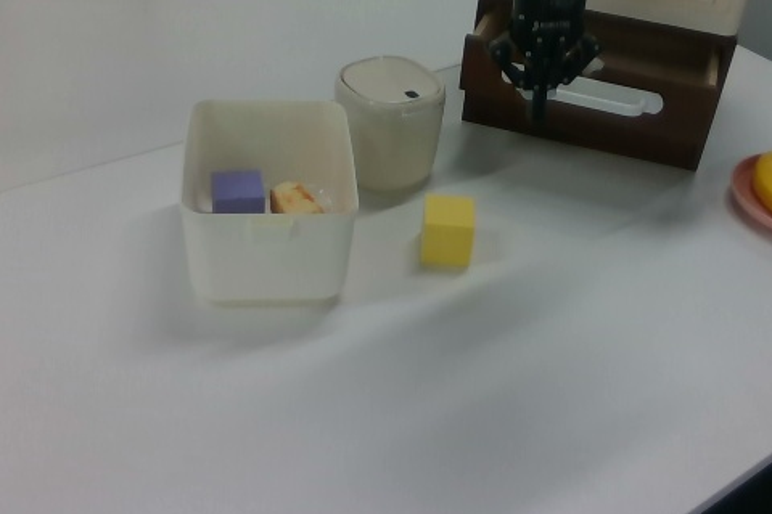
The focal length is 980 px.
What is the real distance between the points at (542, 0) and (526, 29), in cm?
4.5
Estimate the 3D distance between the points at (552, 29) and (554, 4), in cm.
4.7
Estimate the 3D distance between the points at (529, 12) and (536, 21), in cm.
2.4
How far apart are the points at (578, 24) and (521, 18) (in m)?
0.062
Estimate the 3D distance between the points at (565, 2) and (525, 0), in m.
0.041
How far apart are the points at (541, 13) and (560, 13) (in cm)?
1.9
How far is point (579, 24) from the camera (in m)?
1.019
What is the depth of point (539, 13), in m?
0.981
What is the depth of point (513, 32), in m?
1.011
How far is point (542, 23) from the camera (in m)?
1.010
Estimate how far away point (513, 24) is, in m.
1.008
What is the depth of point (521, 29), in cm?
101.0
